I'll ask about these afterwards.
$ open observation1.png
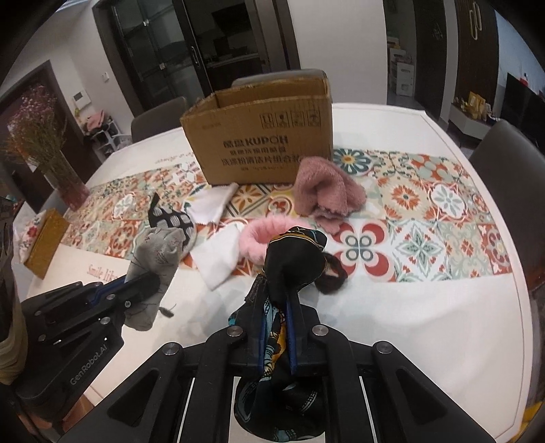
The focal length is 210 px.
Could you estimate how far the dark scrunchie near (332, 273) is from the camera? ~23.8 cm
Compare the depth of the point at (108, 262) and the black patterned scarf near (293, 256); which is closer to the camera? The black patterned scarf near (293, 256)
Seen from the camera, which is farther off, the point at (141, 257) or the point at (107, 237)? The point at (107, 237)
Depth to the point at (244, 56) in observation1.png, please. ~233.2 cm
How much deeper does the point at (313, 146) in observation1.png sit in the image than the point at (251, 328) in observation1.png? ~19.2 cm
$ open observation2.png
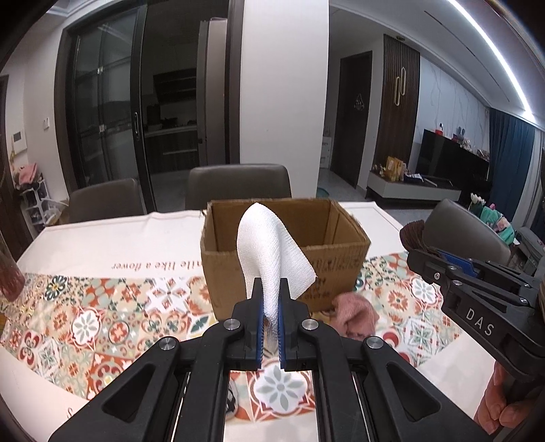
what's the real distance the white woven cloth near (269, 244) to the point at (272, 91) ~137.8 cm
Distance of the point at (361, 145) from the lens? ~259.4 cm
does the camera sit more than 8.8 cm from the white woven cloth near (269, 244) Yes
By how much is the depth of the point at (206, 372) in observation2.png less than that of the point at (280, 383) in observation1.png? 2.3 cm
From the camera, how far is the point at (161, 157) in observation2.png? ~292.6 cm
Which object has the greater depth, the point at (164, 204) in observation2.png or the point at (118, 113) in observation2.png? The point at (164, 204) in observation2.png
